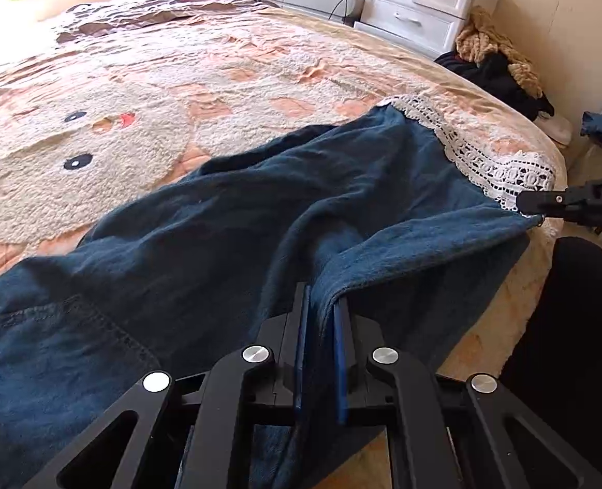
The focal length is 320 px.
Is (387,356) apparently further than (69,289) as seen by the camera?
No

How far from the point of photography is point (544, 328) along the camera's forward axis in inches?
8.06

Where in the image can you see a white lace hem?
(485, 157)

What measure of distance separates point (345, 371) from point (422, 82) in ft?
1.772

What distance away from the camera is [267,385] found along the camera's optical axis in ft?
0.239

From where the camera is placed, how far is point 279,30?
0.602m

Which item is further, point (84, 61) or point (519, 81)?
point (519, 81)

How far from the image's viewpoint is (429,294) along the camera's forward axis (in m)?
0.163

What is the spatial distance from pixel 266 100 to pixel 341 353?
0.331 metres

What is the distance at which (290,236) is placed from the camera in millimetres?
160

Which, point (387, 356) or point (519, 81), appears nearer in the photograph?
point (387, 356)

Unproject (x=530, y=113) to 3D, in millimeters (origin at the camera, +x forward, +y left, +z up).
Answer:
(850, -819, 455)

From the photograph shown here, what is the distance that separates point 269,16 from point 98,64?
21.26 inches

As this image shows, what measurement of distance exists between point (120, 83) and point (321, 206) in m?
0.374

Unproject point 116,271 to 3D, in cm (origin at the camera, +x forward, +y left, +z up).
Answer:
(12.6, 8.3, -1.4)

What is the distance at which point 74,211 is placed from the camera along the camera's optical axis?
0.193m

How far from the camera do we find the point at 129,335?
12.0cm

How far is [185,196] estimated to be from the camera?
0.520ft
